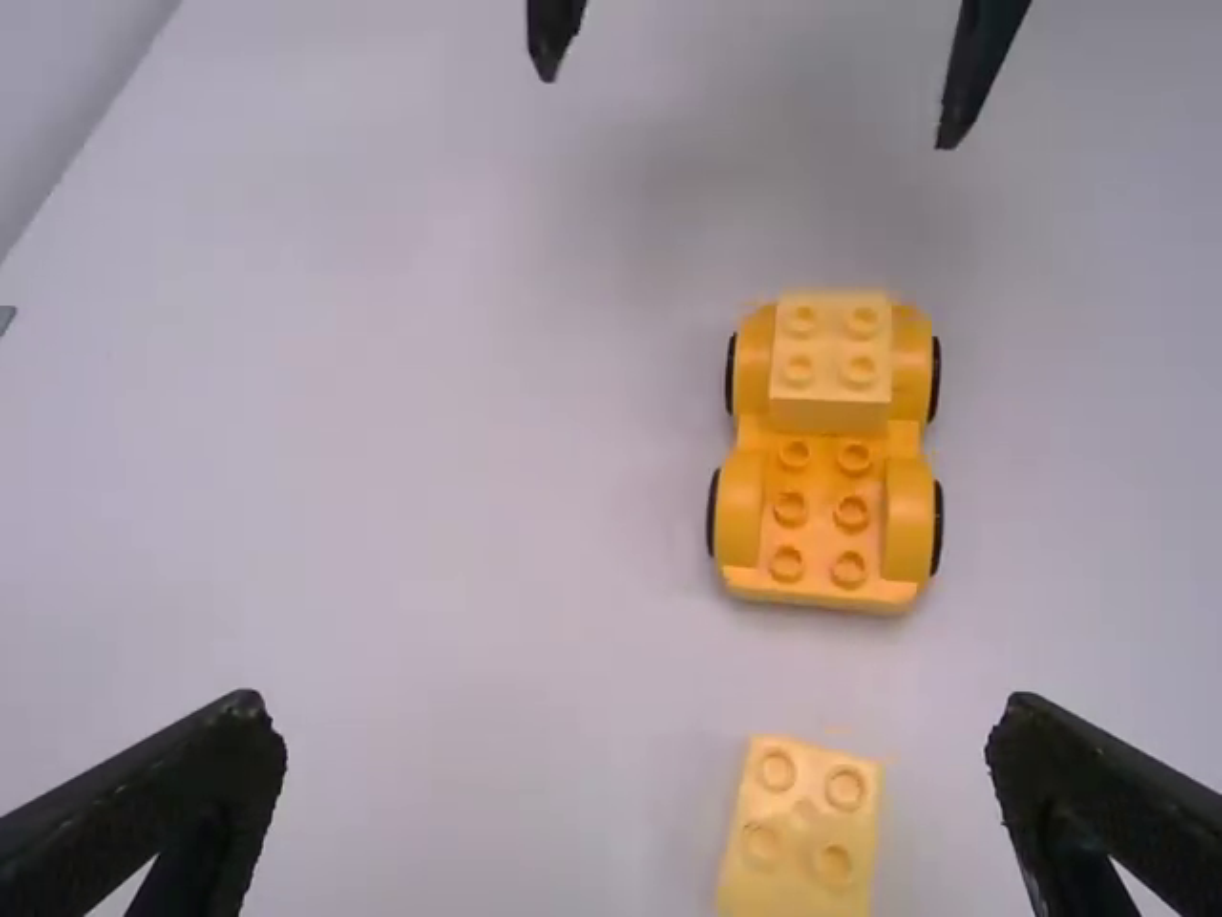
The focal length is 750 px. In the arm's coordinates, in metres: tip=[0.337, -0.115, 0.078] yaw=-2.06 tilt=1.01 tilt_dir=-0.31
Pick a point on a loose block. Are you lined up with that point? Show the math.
Loose block: at (802, 830)
Where the gripper would land, going straight down: (737, 808)
Offset right in the image ≈ 0.015 m
Offset up in the image ≈ -0.005 m
Image right, in the arm's axes = (cos(yaw), sin(yaw)) = (cos(-2.06), sin(-2.06)) = (-0.470, -0.883)
Image up, in the arm's axes = (-sin(yaw), cos(yaw)) = (0.883, -0.470)
Move = offset right * image right + offset up * image up = 0.015 * (-0.470, -0.883) + (-0.005) * (0.883, -0.470) = (-0.011, -0.011) m
Target = tip + move = (0.337, -0.115) + (-0.011, -0.011) = (0.326, -0.126) m
Length of the move = sqrt((-0.011)^2 + (-0.011)^2) = 0.016 m
Lined up (within 0.02 m)? 0.016 < 0.02, so yes
